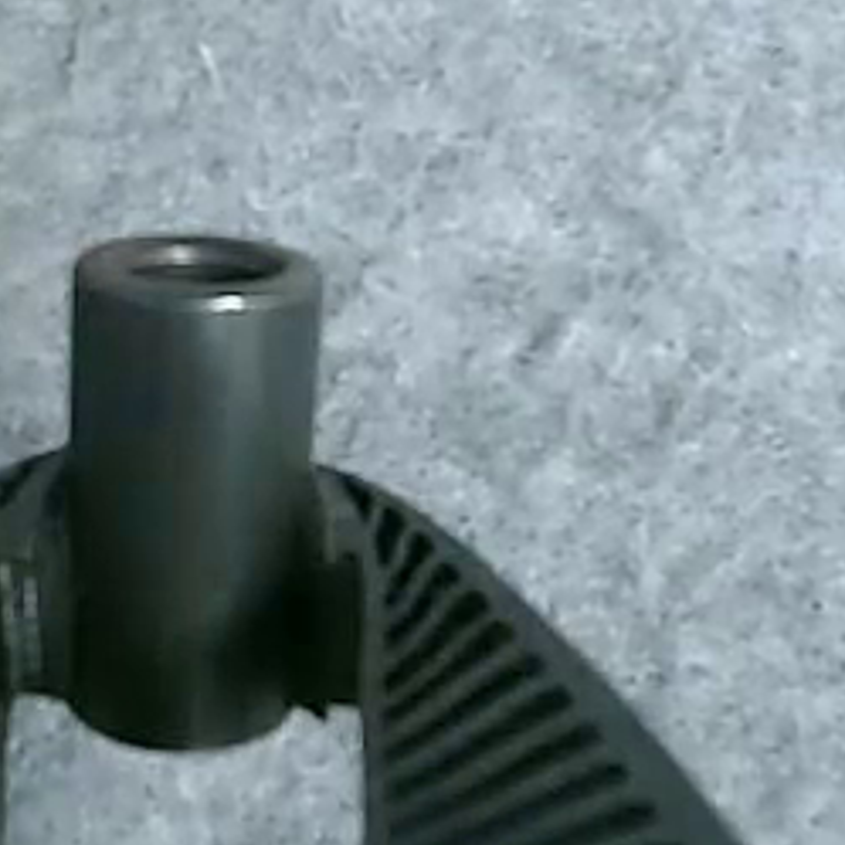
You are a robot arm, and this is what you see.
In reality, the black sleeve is 2 centimetres wide.
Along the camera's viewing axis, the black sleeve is 11 centimetres out.
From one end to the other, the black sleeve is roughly 4 centimetres.
